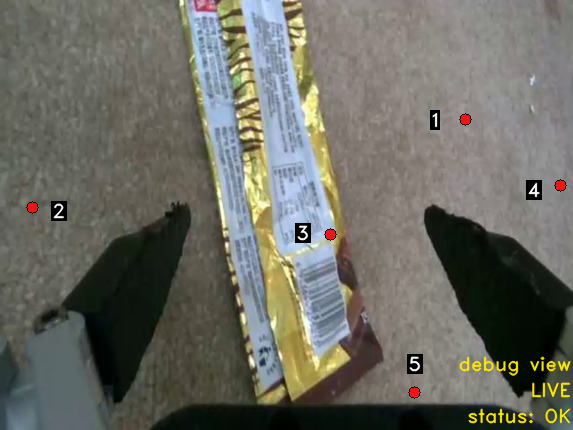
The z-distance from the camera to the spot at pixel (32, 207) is 11.4 cm.
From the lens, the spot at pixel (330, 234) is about 17.6 cm away.
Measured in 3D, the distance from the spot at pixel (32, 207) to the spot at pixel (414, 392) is 22.4 cm.
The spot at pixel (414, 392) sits 19.6 cm from the camera.
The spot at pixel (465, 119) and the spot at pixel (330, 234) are 18.6 cm apart.
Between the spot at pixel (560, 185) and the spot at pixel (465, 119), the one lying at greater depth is the spot at pixel (560, 185).
